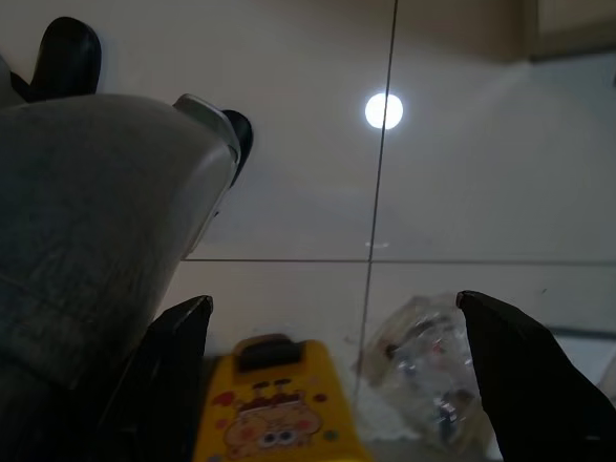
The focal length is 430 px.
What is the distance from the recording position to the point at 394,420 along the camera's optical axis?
0.709 m

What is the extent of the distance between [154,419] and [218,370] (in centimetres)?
59.7

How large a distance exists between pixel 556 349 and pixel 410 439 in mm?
725

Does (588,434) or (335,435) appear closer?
(588,434)

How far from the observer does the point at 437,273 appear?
0.656m

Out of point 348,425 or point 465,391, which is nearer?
point 348,425

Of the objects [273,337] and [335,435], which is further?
[273,337]

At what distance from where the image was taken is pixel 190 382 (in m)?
0.091

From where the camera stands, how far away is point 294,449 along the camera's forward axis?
455 mm

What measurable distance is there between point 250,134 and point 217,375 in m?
0.347

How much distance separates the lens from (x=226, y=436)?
0.486m

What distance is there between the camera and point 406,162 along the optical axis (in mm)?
613

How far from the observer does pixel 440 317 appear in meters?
0.660

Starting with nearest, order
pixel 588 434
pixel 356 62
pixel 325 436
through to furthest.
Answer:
pixel 588 434, pixel 325 436, pixel 356 62

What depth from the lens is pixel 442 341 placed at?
65.2 cm

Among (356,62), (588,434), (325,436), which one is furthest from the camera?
(356,62)

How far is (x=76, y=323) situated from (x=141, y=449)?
2.9 centimetres

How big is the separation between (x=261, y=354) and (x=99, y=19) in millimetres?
497

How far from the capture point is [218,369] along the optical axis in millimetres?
636

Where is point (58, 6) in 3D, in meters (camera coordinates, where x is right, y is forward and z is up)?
(-0.305, 0.512, 0.274)

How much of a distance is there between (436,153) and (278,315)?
335mm

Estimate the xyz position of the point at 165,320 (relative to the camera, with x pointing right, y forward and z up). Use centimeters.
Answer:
(-2.9, 8.7, -1.9)

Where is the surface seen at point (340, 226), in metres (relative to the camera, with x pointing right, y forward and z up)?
(0.048, 0.632, 0.007)
